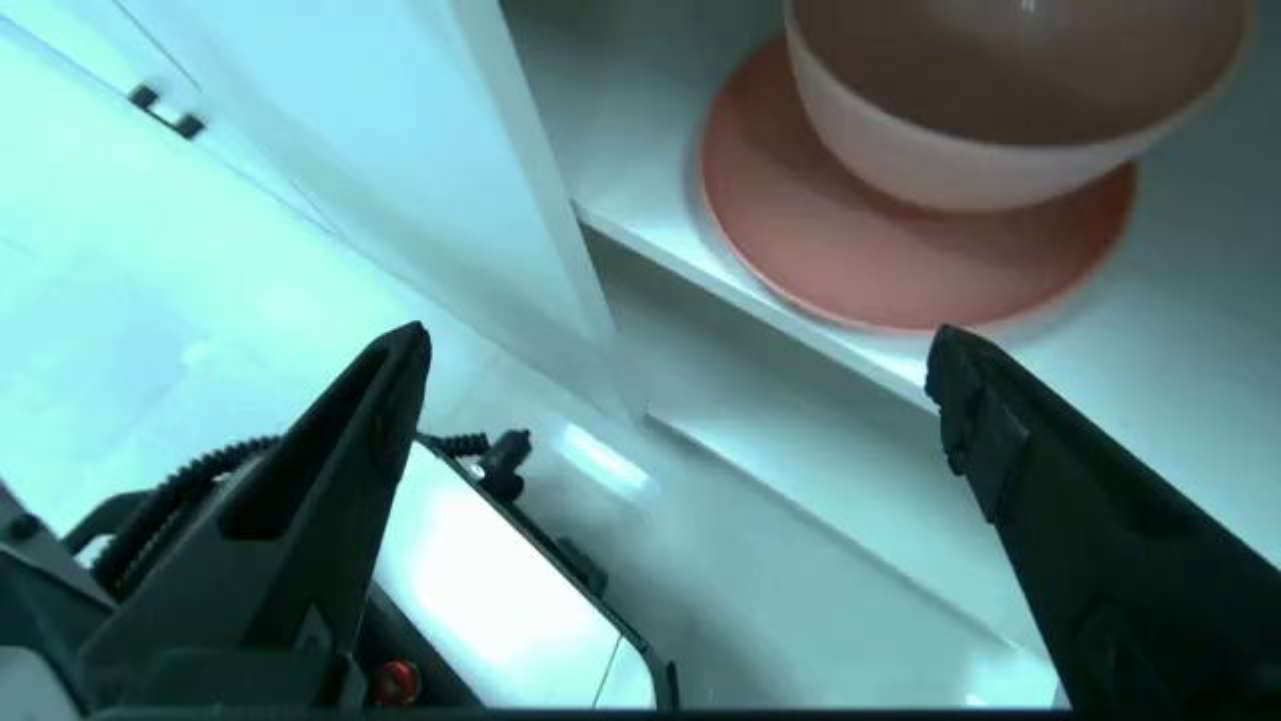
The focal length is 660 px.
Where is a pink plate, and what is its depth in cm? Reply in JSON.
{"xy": [891, 267], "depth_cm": 24.7}
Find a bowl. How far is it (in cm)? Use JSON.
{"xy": [981, 101], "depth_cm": 26.7}
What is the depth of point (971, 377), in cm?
11.4
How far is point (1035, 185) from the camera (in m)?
0.207
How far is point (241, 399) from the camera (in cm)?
77.9
